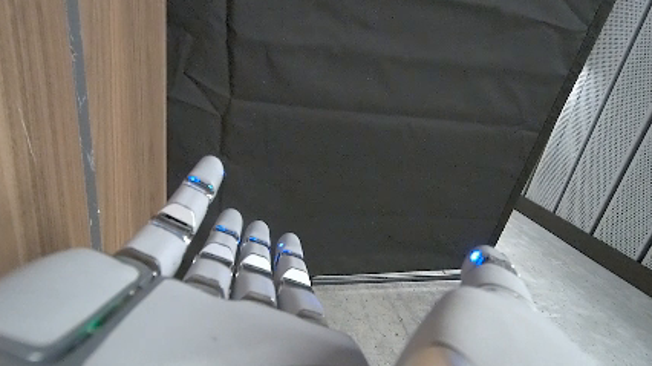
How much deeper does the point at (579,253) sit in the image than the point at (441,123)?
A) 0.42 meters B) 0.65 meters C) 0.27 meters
B
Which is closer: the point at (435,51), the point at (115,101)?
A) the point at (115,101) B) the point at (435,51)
A
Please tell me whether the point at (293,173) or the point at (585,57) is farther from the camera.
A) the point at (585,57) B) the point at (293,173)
A
